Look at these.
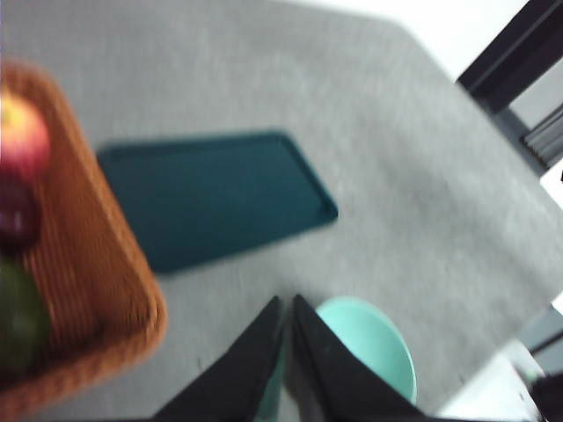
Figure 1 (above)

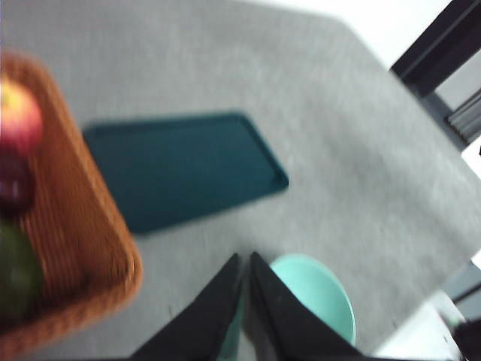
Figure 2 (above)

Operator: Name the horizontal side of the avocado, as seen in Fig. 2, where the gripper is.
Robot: right
